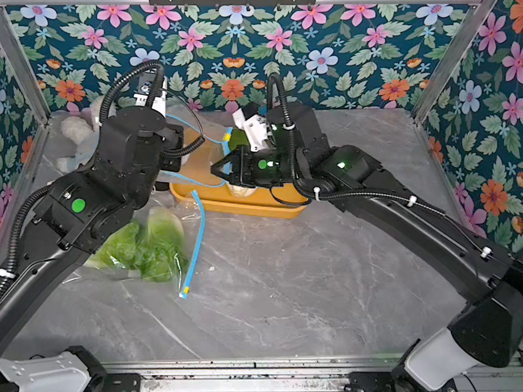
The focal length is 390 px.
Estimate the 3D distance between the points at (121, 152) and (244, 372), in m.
0.587
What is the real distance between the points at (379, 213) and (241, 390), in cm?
49.4
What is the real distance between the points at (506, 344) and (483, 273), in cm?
7.6
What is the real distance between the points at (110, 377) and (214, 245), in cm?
35.0
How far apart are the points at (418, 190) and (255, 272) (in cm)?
50.6
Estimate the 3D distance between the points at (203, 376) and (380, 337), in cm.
37.5
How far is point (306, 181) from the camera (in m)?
0.545
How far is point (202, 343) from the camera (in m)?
0.818
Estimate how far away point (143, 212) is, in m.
0.920
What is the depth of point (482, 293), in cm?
43.3
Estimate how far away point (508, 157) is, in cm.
91.3
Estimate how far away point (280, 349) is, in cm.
81.2
